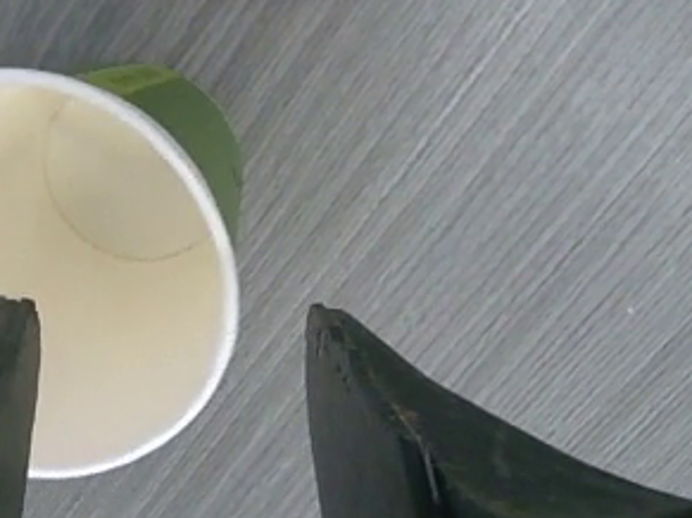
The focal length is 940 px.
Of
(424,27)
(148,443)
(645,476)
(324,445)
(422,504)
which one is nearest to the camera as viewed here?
(422,504)

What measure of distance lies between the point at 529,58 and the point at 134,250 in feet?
0.423

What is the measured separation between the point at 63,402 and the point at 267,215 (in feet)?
0.359

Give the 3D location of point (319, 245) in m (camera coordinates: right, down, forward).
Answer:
(-0.009, -0.004, 0.292)

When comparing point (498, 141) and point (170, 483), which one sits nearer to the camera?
point (498, 141)

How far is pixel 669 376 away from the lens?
30.3 cm

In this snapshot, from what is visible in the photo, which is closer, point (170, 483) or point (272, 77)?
point (272, 77)

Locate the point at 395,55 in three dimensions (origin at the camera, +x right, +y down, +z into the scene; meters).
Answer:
(0.014, -0.059, 0.272)

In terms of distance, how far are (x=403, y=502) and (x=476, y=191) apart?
0.671 ft

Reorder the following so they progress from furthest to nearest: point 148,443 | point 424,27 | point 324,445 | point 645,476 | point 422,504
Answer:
point 645,476, point 424,27, point 148,443, point 324,445, point 422,504

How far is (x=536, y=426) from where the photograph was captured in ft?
1.015

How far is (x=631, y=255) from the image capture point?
29.0cm

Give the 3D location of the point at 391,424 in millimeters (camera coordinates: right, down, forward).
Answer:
(4, 16, 96)

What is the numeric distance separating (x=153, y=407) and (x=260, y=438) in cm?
12.7

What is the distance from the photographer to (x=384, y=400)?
0.338 ft

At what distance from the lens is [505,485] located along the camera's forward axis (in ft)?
0.259

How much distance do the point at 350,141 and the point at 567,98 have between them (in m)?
0.062

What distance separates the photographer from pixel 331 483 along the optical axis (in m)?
0.125

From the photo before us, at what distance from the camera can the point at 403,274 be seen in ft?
0.965

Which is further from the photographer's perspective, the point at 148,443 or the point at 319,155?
the point at 319,155

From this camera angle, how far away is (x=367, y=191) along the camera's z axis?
0.285 metres

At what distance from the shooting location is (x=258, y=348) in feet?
0.997

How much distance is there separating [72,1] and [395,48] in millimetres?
97
